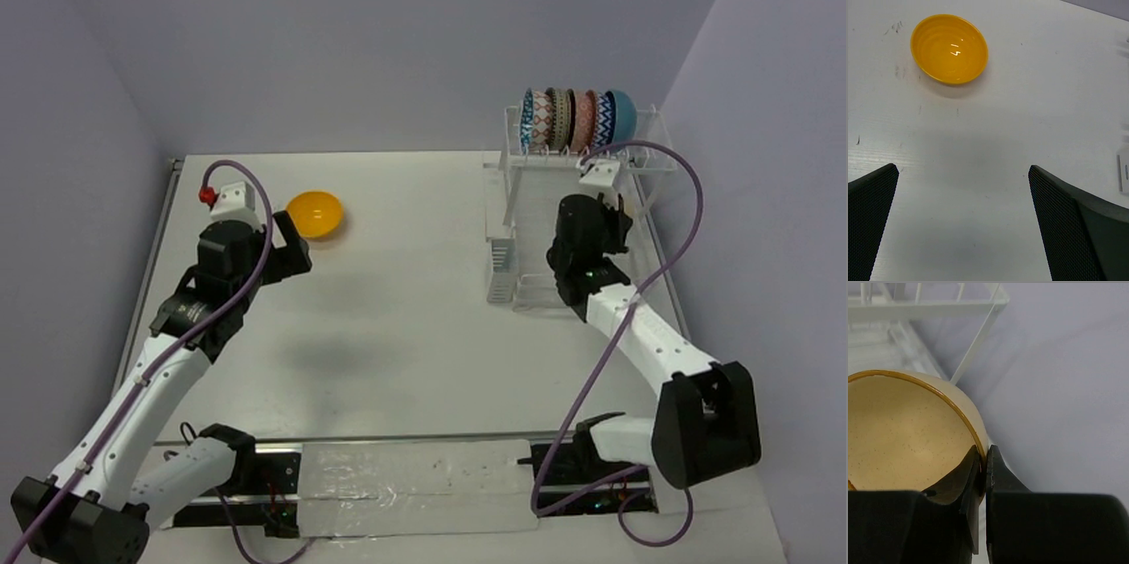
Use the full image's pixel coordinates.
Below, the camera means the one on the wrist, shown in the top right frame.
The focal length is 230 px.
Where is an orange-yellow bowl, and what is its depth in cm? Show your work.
Pixel: (950, 48)
Endpoints: (921, 21), (977, 76)
Apparent size = √((977 - 921)² + (76 - 21)²) = 78 px
Real size ≈ 12.3 cm
Depth = focal length · real size / apparent size = 230 · 12.3 / 78 = 36.3 cm
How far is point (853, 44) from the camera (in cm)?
37.4
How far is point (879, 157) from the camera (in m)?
0.347
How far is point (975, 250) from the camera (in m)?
0.353
